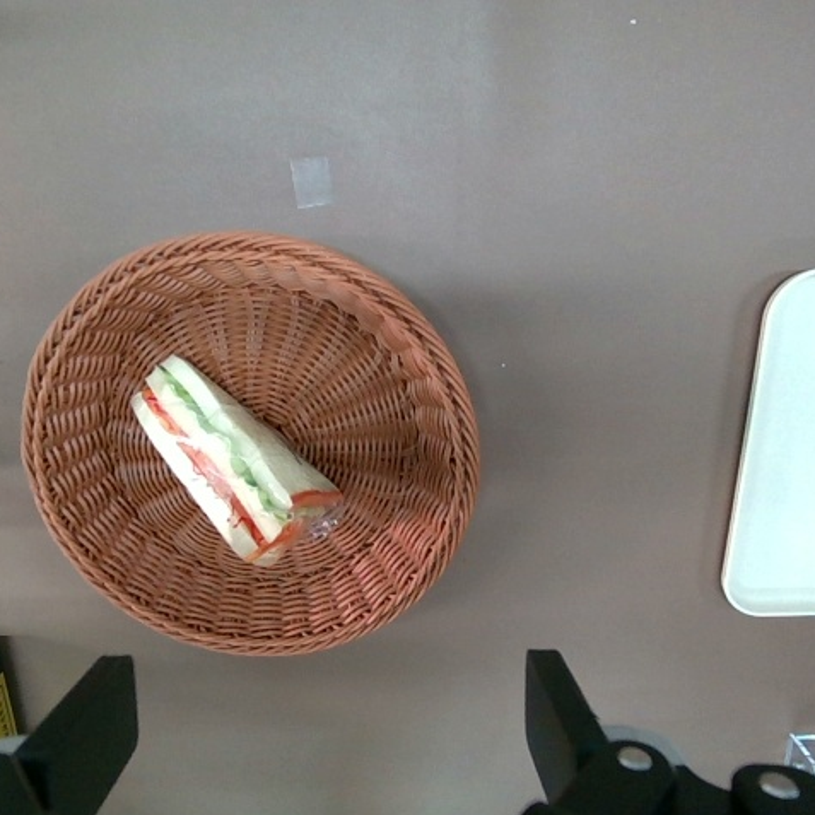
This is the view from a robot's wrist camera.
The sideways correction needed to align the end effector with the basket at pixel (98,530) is 182 millimeters left.
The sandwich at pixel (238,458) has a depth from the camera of 386 millimeters.
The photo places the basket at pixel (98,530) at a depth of 466 millimeters.
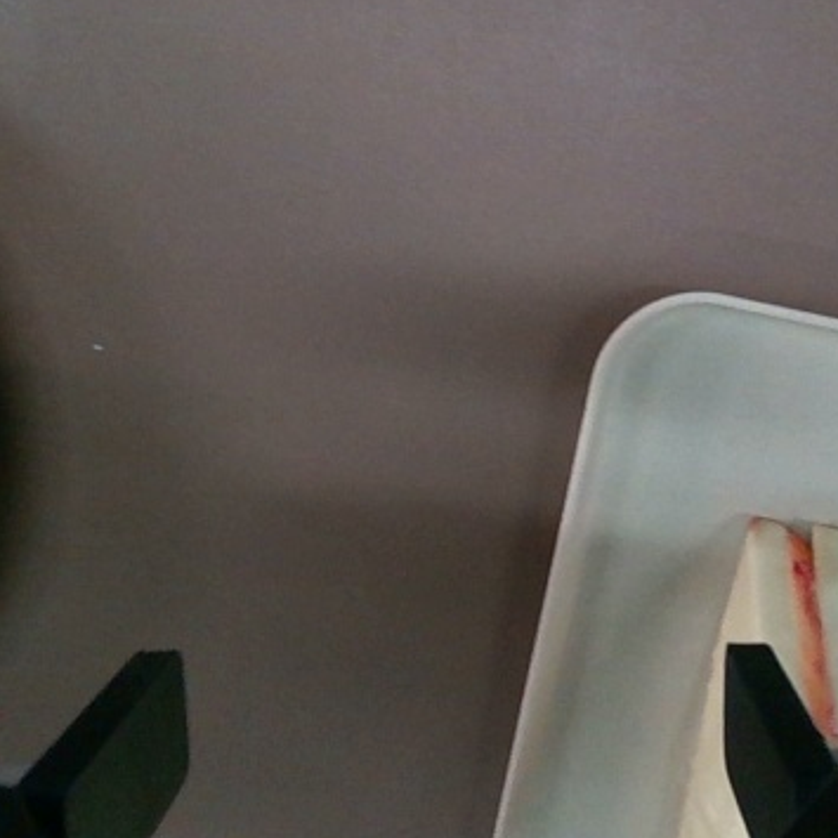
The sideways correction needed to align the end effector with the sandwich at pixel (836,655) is 107 millimeters right.
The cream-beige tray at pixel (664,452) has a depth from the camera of 301 millimeters.
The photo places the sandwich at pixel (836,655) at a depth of 270 millimeters.
